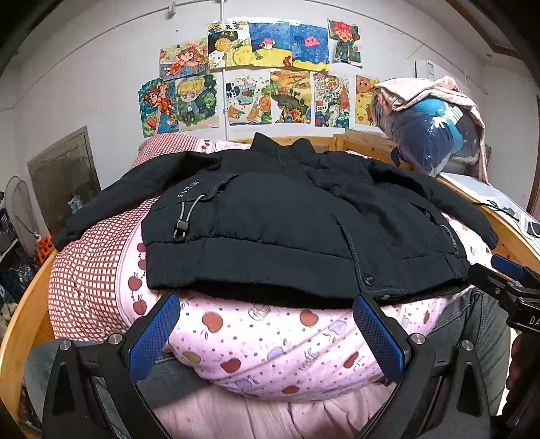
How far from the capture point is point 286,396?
193 mm

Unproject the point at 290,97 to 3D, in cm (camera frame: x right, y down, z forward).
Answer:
(13.8, -82.0, 105.1)

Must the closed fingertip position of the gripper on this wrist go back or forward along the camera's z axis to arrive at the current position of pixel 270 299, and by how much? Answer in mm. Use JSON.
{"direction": "forward", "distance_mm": 56}

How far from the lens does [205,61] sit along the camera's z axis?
2.780ft

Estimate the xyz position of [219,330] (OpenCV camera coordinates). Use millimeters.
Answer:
(-41, 84, 162)

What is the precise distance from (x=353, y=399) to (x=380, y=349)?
0.975ft

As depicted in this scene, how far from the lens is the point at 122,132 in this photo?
96.9 centimetres

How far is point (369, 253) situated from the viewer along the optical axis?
0.702 feet

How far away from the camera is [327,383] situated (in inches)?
7.33

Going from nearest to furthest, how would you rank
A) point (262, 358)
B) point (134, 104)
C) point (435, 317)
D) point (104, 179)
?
point (262, 358), point (435, 317), point (134, 104), point (104, 179)

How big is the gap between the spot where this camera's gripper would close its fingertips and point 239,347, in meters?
0.08

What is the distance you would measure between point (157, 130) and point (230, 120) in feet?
1.51

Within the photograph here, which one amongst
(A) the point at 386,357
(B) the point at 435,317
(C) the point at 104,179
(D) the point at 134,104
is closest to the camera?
(A) the point at 386,357

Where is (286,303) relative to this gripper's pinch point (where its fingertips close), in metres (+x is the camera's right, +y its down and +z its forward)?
(0.018, 0.030, 0.056)

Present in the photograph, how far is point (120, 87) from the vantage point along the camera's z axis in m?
0.80

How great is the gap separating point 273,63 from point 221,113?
1.457 feet

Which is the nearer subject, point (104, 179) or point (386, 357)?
point (386, 357)

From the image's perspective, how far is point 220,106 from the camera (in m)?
1.03

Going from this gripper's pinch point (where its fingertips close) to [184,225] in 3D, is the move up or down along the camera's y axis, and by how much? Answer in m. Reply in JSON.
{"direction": "up", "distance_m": 0.043}

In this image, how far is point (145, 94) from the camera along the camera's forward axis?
0.88m

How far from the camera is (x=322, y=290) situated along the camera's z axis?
0.17 m

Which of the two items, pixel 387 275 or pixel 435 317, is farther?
pixel 435 317

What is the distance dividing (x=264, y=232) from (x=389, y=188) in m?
0.43

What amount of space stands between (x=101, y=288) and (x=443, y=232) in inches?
20.61

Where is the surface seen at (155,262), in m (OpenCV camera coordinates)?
(-0.112, 0.030, 0.186)

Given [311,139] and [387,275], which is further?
[311,139]

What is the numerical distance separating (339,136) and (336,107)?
0.681 feet
